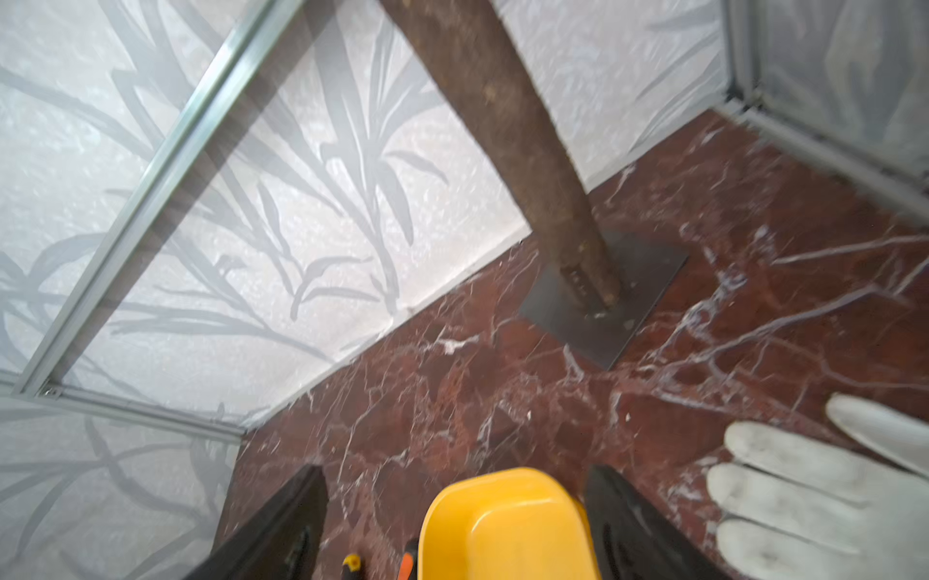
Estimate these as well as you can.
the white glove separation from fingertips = 27.9 centimetres
